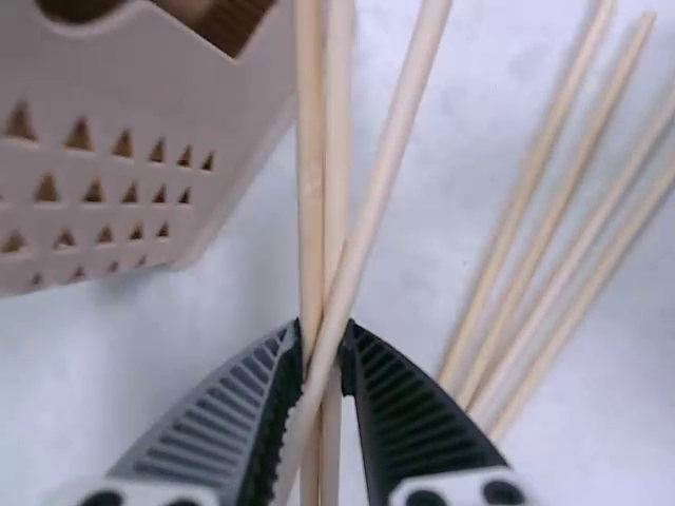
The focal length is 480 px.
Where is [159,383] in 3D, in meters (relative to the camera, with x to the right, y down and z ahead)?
(-0.076, 0.062, 0.219)

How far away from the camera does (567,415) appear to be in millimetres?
182

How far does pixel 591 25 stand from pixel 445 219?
0.268ft

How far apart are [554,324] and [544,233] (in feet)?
0.113

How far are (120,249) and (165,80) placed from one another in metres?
0.063

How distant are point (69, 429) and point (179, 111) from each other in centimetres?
18.2

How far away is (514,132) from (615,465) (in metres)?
0.130

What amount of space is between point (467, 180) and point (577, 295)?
0.058m

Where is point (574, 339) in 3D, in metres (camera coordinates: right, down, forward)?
(0.092, 0.035, 0.179)

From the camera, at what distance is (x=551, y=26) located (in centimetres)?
16.8

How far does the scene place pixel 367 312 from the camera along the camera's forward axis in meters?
0.194

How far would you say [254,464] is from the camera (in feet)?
0.283

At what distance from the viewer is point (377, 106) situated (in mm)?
184

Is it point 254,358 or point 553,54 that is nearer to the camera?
point 254,358

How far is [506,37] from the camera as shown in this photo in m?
0.171

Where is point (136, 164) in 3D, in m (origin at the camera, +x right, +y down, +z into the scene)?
(-0.053, -0.023, 0.135)

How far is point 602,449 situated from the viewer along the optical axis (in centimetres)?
18.1

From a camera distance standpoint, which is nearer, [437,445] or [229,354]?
[437,445]

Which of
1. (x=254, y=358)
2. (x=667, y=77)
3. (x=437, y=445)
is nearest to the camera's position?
(x=437, y=445)

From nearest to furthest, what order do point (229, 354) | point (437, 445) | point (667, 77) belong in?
point (437, 445), point (667, 77), point (229, 354)

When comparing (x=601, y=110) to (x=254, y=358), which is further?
(x=601, y=110)

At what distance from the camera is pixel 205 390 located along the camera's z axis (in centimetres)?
10.2

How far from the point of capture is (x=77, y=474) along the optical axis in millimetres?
236
